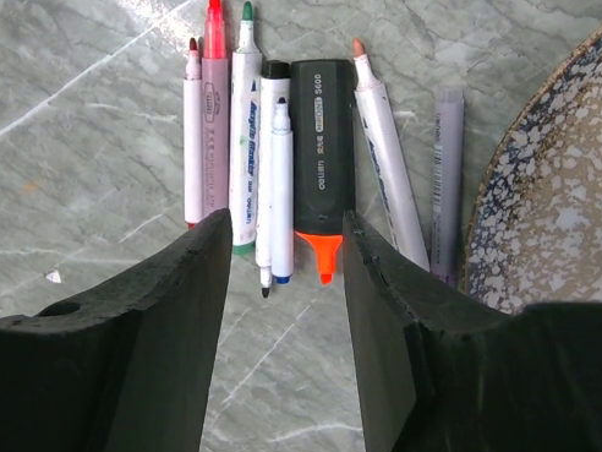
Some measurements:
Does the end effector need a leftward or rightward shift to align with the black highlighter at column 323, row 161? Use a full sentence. From the hand's current position, the black highlighter at column 323, row 161 is to the right.
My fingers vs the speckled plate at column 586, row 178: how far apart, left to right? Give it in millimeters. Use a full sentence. The lateral offset of the speckled plate at column 586, row 178 from the gripper fingertips is 116 mm to the right.
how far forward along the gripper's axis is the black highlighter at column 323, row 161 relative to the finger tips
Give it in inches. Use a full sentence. Ignoring sideways offset, the black highlighter at column 323, row 161 is ahead of the fingertips along the tool axis by 1.8 in.
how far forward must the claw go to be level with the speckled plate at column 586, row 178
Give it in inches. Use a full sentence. Along where the gripper points, the separation between its tips and the speckled plate at column 586, row 178 is 1.3 in.
